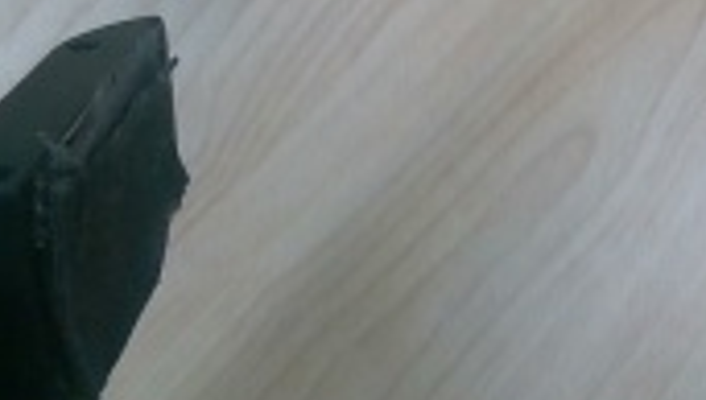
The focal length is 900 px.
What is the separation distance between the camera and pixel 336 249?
0.596 ft

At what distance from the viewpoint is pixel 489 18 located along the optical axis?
0.625 ft

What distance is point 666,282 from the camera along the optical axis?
183mm

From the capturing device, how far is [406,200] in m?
0.184

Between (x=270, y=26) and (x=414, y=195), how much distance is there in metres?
0.047

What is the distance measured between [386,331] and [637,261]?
53 millimetres

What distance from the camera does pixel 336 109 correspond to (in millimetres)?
186

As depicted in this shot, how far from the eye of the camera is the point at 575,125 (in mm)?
187

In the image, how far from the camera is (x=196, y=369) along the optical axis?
177mm

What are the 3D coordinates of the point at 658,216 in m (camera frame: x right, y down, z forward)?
(0.064, 0.003, 0.185)

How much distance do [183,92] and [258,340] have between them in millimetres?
52

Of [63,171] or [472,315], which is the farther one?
[472,315]

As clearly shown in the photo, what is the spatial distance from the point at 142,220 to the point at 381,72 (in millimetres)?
100

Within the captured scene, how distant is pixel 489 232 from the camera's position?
0.601ft

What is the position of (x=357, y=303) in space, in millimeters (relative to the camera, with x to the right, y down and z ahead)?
(1, 20, 180)

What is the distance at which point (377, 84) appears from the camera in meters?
0.187

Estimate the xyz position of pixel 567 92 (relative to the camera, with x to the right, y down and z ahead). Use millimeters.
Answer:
(46, -23, 188)

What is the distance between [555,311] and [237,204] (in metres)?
0.067

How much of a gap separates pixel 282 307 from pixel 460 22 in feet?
0.230
